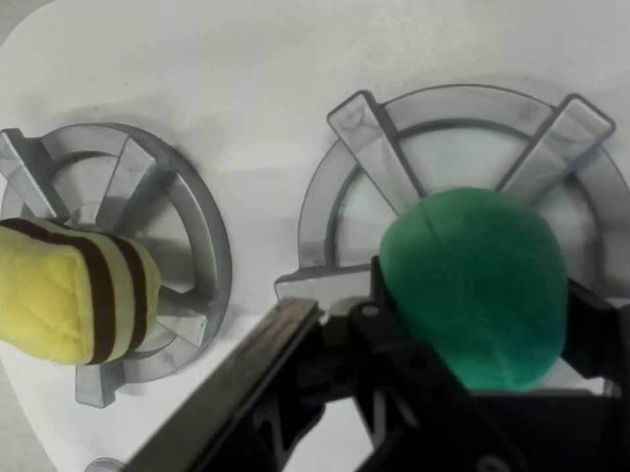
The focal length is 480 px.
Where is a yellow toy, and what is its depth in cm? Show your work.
Position in the image: (59, 282)
Opposite edges: (43, 358), (72, 229)
Size in the image = √((72 − 43)² + (358 − 229)²) = 132 px
Actual size ≈ 5.2 cm
Depth = focal length × actual size / size in the image = 480 × 5.2 / 132 = 18.9 cm
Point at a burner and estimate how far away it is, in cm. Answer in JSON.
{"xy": [97, 176], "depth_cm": 24.9}
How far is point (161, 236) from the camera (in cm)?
24.1
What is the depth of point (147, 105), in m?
0.239
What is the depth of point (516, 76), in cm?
19.1
